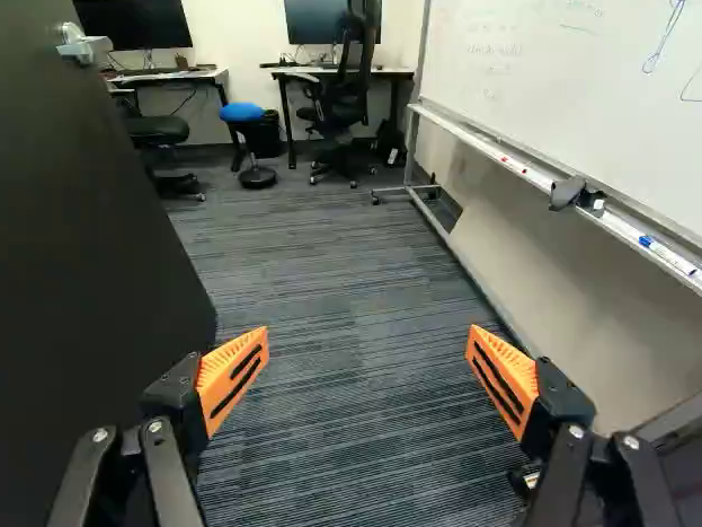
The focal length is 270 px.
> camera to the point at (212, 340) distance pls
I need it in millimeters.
1117 millimeters
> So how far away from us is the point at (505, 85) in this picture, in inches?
38.4 inches
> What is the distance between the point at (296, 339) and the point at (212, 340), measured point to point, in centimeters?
34.2 centimeters
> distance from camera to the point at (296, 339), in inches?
45.8 inches
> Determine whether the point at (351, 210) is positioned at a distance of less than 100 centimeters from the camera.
No
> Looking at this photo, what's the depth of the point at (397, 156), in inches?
107.2 inches
